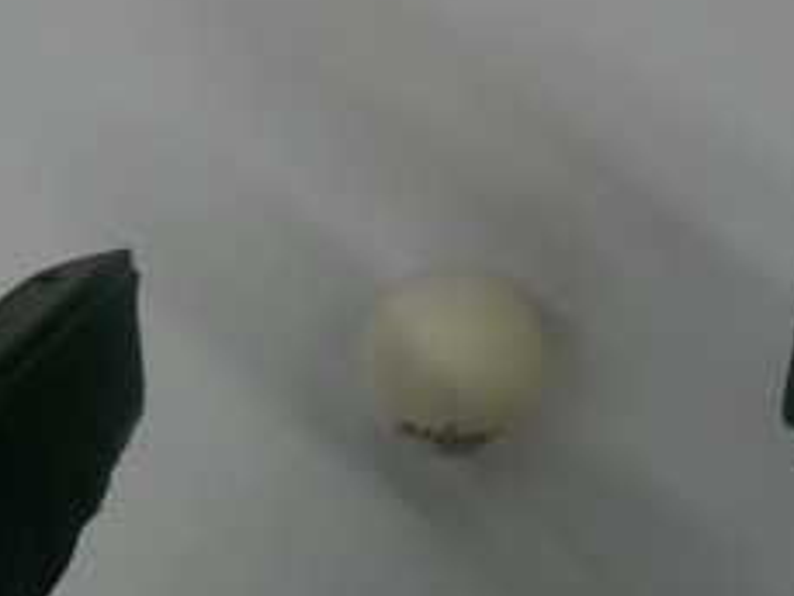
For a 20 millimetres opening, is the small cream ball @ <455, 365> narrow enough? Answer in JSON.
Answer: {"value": false}
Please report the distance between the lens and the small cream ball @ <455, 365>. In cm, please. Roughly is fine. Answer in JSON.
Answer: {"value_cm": 15}
